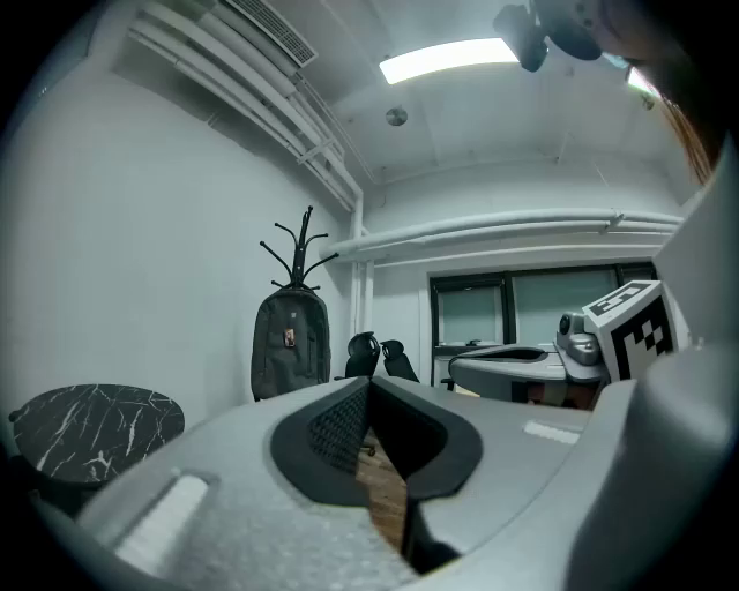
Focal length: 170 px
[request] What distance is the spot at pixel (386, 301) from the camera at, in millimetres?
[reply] It's about 2074 mm away.
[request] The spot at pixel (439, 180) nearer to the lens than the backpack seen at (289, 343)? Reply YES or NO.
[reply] NO
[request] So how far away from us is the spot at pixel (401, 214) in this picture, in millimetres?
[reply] I'd estimate 1985 mm.
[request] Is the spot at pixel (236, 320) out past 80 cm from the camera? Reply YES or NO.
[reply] YES
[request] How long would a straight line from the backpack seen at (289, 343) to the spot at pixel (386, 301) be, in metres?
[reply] Around 1.522 m, point to point.
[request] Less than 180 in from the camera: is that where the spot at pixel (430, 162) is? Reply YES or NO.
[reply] YES
